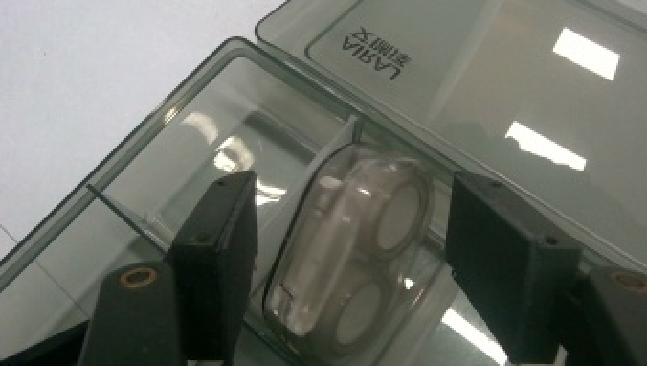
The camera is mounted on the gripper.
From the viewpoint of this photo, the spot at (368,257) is 11.3 centimetres away.
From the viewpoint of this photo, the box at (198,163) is 16.3 centimetres away.
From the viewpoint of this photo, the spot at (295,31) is 17.8 centimetres away.
